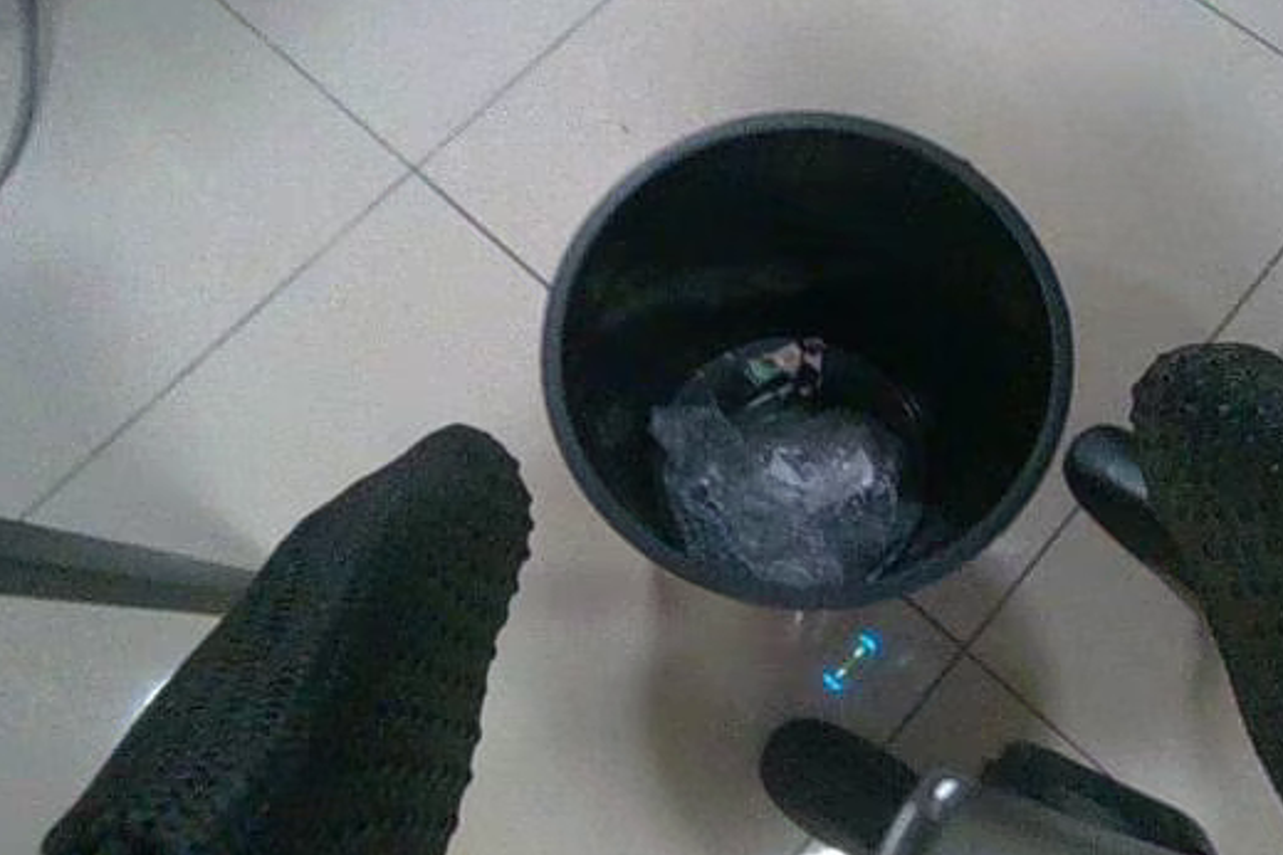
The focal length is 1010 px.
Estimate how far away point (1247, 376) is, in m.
0.09
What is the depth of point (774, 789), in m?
0.62
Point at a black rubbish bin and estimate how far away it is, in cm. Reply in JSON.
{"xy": [784, 265], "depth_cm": 62.8}
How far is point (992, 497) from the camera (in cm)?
47.0
